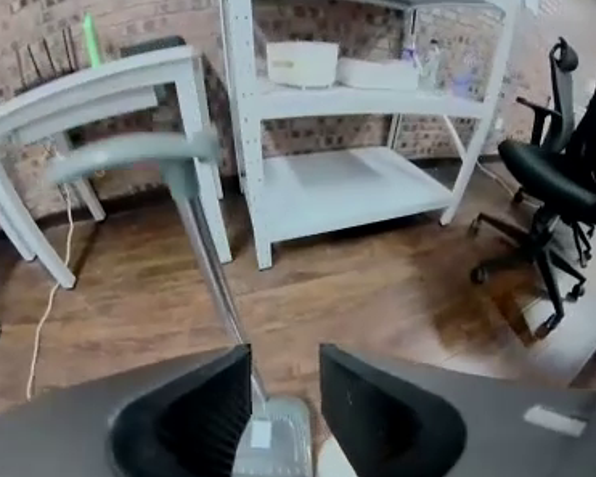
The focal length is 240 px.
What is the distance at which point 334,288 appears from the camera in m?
0.89

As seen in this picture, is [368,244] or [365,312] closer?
[365,312]

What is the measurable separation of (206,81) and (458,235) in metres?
1.46

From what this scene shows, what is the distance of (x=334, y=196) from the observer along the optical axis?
1.01m

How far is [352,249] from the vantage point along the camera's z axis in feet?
3.41

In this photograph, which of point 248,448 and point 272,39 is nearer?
point 248,448

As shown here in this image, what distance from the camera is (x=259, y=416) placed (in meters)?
0.55

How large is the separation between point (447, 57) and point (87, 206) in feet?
7.72

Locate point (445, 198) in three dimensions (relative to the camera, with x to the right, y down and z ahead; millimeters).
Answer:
(701, -187, 1047)

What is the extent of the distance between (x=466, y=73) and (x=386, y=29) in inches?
22.08

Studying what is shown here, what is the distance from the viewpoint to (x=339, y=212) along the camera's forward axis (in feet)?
3.03

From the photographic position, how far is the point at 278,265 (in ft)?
3.16

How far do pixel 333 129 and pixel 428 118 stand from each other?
714 millimetres

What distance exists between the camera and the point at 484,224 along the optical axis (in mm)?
1203

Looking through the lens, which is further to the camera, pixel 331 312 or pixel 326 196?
pixel 326 196

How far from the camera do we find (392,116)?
4.461 feet

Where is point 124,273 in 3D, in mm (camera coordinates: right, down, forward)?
(-745, 158, 903)

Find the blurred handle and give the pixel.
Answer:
[195,233]
